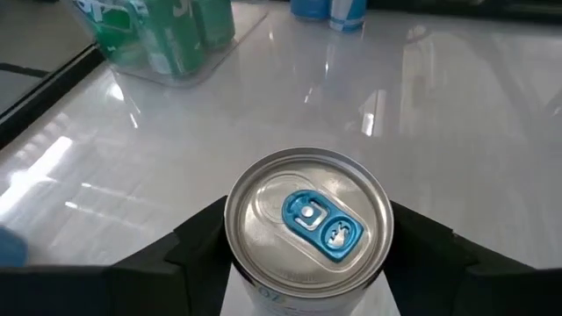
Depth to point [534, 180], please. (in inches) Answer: 10 inches.
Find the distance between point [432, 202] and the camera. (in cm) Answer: 23 centimeters.
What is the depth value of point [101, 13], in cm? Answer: 30 centimeters.
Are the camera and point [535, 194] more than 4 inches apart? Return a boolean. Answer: True
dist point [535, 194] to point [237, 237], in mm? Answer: 268 millimeters.
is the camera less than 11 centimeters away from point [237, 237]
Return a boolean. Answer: True
